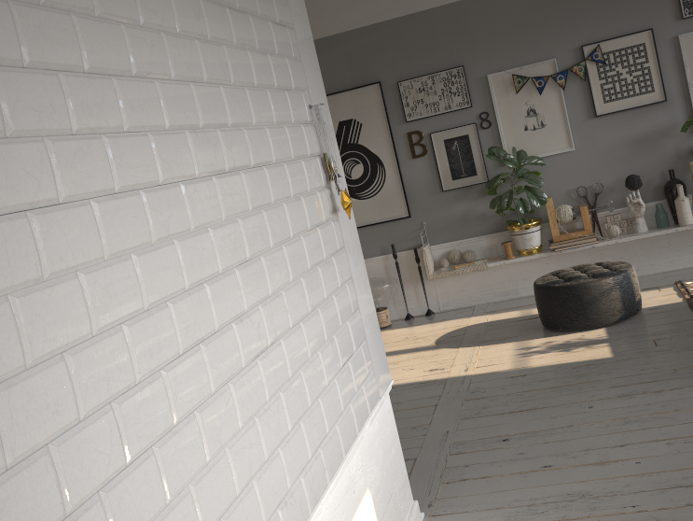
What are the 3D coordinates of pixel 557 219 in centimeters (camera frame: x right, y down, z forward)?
(176, -34, 685)

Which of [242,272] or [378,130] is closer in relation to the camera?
[242,272]

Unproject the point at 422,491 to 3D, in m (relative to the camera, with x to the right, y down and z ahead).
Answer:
(0.34, 1.03, 3.74)

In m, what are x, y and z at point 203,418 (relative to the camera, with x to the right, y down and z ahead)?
(-0.31, 0.34, 1.79)

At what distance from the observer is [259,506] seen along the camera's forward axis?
6.54ft

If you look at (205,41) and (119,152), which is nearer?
(119,152)

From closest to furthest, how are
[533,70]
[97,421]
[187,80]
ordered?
[97,421], [187,80], [533,70]

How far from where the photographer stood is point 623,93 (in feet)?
22.2

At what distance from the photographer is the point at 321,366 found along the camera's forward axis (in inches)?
102

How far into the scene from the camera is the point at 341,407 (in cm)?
273

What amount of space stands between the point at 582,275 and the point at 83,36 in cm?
479

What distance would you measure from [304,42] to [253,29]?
0.57 meters

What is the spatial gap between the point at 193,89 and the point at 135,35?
27 cm

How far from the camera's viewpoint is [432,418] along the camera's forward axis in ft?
15.3

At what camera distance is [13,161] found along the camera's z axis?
1.33 metres

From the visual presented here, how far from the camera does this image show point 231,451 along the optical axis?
1895 mm

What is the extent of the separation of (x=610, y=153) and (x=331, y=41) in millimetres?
2613

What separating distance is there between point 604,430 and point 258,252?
7.74ft

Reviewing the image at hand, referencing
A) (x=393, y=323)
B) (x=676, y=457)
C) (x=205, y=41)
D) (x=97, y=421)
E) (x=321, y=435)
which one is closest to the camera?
(x=97, y=421)

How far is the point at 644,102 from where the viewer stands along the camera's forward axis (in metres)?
6.72

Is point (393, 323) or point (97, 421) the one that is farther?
point (393, 323)

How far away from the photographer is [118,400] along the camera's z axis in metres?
1.51

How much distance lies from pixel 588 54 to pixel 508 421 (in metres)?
3.70
